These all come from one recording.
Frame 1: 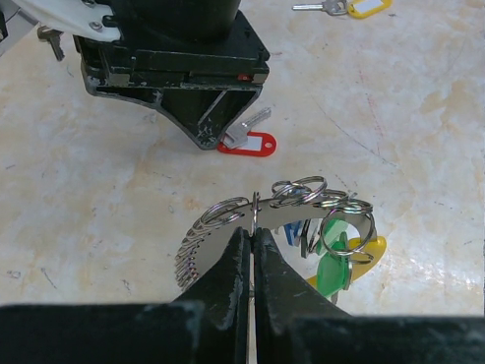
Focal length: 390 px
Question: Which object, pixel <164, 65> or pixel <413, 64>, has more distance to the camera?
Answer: pixel <413, 64>

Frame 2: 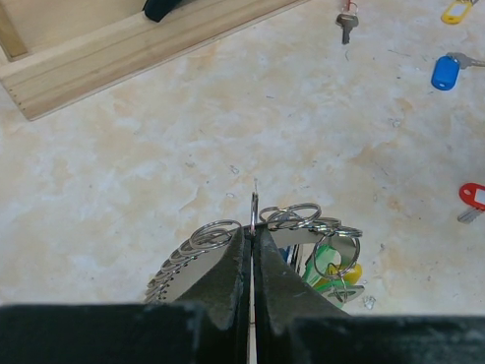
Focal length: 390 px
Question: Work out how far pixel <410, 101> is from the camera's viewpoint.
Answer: 362 millimetres

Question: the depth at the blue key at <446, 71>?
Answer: 376 millimetres

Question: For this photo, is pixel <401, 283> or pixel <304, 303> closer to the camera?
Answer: pixel <304, 303>

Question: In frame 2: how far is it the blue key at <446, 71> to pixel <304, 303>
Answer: 377 millimetres

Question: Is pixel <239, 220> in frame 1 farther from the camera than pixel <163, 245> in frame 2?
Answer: no

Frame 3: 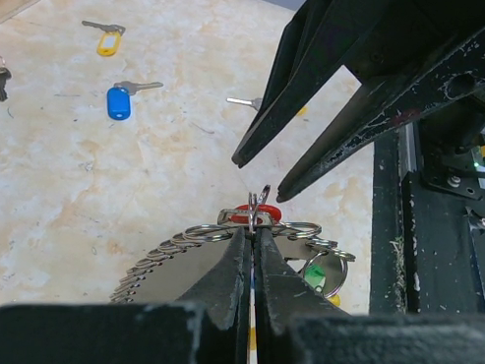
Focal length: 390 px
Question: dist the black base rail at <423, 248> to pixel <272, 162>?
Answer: 167 millimetres

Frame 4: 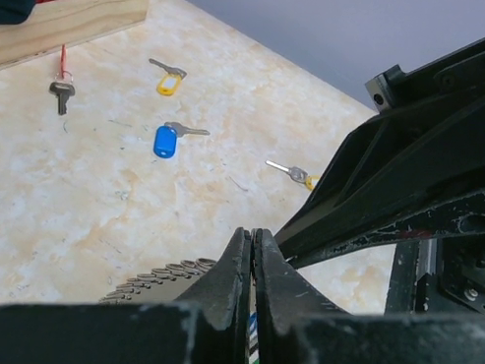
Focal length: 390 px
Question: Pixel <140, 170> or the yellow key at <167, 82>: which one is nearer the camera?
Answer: pixel <140, 170>

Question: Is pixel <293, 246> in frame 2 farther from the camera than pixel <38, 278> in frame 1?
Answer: no

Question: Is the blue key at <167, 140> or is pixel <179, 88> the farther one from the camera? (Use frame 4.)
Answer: pixel <179, 88>

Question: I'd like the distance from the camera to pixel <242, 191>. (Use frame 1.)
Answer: 286 millimetres

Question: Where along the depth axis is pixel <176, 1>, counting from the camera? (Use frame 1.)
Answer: 178 millimetres

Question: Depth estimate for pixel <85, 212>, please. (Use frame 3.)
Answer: 311 millimetres

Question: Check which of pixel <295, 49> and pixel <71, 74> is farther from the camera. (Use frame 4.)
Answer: pixel <295, 49>

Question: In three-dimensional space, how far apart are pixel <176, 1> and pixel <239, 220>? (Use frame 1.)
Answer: 105 millimetres

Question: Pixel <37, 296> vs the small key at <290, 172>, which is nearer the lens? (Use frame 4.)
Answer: pixel <37, 296>

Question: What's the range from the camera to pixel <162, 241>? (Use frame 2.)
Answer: 288 millimetres

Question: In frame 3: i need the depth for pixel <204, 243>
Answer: 159 millimetres

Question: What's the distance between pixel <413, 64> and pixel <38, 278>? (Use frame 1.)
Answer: 343 millimetres

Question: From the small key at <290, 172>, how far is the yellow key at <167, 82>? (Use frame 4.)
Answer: 198 millimetres

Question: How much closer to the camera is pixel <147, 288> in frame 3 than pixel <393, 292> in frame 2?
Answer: 77 millimetres

